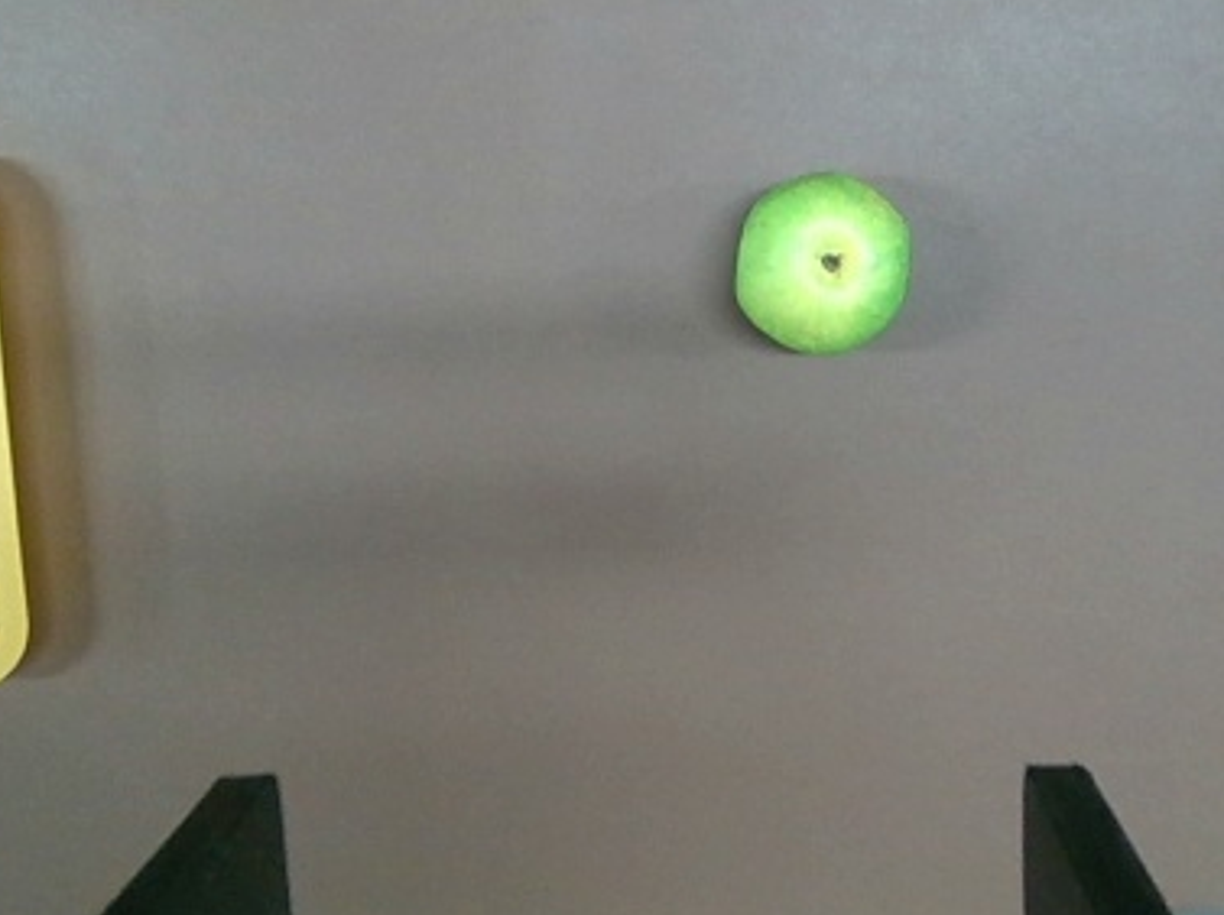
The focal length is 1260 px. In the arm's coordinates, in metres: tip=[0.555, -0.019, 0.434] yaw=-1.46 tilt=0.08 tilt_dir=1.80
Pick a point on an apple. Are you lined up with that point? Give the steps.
Apple: pixel (829, 241)
Spot straight below the gripper: (782, 345)
Error right in the image ≈ 0.023 m
Error up in the image ≈ 0.052 m
Image right, in the arm's axes = (cos(yaw), sin(yaw)) = (cos(-1.46), sin(-1.46)) = (0.111, -0.994)
Image up, in the arm's axes = (-sin(yaw), cos(yaw)) = (0.994, 0.111)
Move = error right · image right + error up · image up = 0.023 · (0.111, -0.994) + 0.052 · (0.994, 0.111) = (0.054, -0.017) m
Target = tip + move = (0.555, -0.019) + (0.054, -0.017) = (0.609, -0.036) m
Distance to move = √(0.054² + (-0.017)²) = 0.057 m
Lined up (within 0.02 m)? 0.057 ≥ 0.02, so no
